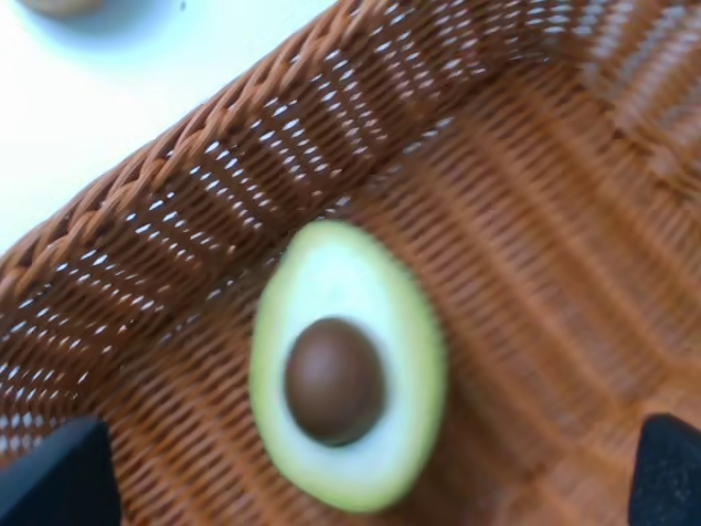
Prompt: Determine the distance from the avocado at (347, 378) to pixel (625, 443).
Response: I'd say 10.3 centimetres.

Prompt: For pixel (306, 13) and the avocado at (347, 378), which is farther from the camera?
Response: Pixel (306, 13) is deeper.

Prompt: Compared with pixel (44, 237), is pixel (625, 443) closer to the camera?
Response: No

Prompt: Distance from pixel (226, 425) to pixel (39, 151)?
Response: It comes to 12.7 centimetres.

Prompt: Which lies at the greater depth: pixel (630, 441) or pixel (39, 151)?
Response: My answer is pixel (39, 151).

Prompt: Is pixel (226, 425) nearer to the point the photo was taken from than pixel (298, 267)?
Response: No

